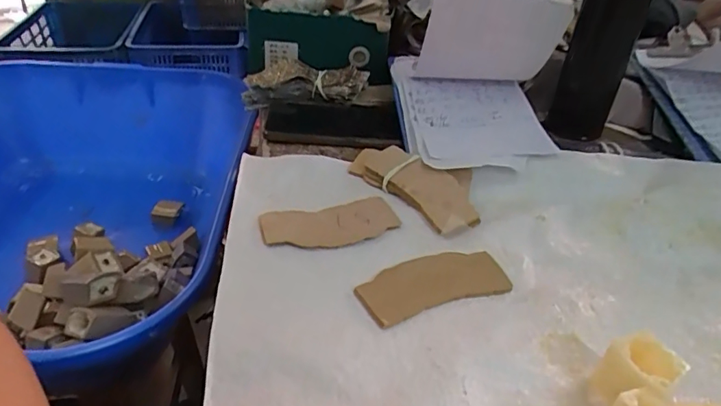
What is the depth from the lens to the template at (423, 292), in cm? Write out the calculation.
Edges: (361, 304), (498, 264)
Real span parallel to the image plane: about 10.4 cm
Span in pixels = sqrt((498 - 361)^2 + (304 - 264)^2) = 143 px
Focal length: about 510 px
Distance = focal length * real span / span in pixels = 510 * 10.4 / 143 = 37.1 cm
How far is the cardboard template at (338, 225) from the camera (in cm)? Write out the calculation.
Edges: (262, 238), (398, 217)
Real span parallel to the image plane: about 11.1 cm
Span in pixels = sqrt((398 - 262)^2 + (238 - 217)^2) = 138 px
Distance = focal length * real span / span in pixels = 510 * 11.1 / 138 = 41.0 cm
